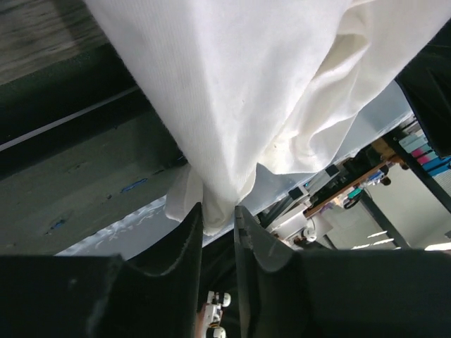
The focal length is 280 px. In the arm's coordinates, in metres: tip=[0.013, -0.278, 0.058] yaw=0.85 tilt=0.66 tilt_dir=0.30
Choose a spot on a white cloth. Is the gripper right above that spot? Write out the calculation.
White cloth: pixel (251, 81)
Spot straight below the gripper: (178, 141)
Gap right in the picture ≈ 0.025 m
Gap up in the picture ≈ 0.065 m
Picture right, in the arm's axes = (cos(yaw), sin(yaw)) = (cos(0.85), sin(0.85)) = (0.660, 0.751)
Picture up, in the arm's axes = (-sin(yaw), cos(yaw)) = (-0.751, 0.660)
Move = gap right × picture right + gap up × picture up = 0.025 × (0.660, 0.751) + 0.065 × (-0.751, 0.660) = (-0.032, 0.062) m
Goal = tip + move = (0.013, -0.278) + (-0.032, 0.062) = (-0.019, -0.216) m
Length of the move = √((-0.032)² + 0.062²) = 0.070 m
Lined up (within 0.02 m)? 0.070 ≥ 0.02, so no
